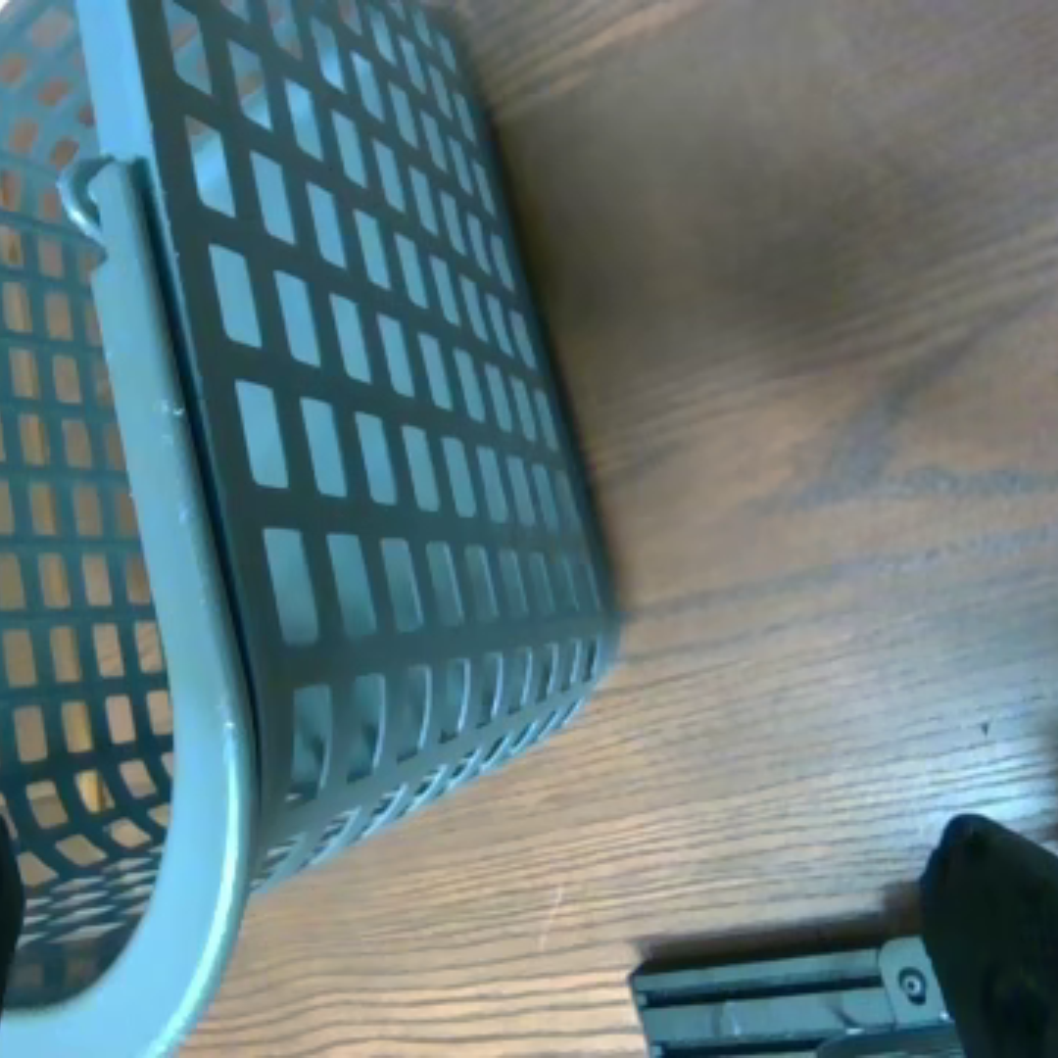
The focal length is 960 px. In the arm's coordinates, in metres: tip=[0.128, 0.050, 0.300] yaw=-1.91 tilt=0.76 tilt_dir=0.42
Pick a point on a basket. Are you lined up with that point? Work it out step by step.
Basket: pixel (66, 312)
Where the gripper would land if it went straight down: (915, 674)
Gap right in the image ≈ -0.345 m
Gap up in the image ≈ 0.159 m
Image right, in the arm's axes = (cos(yaw), sin(yaw)) = (cos(-1.91), sin(-1.91)) = (-0.333, -0.943)
Image up, in the arm's axes = (-sin(yaw), cos(yaw)) = (0.943, -0.333)
Move = gap right * image right + gap up * image up = -0.345 * (-0.333, -0.943) + 0.159 * (0.943, -0.333) = (0.265, 0.272) m
New position = tip + move = (0.128, 0.050) + (0.265, 0.272) = (0.393, 0.322) m
Distance to move = sqrt(0.265^2 + 0.272^2) = 0.380 m
Lined up (within 0.02 m)? 0.380 >= 0.02, so no
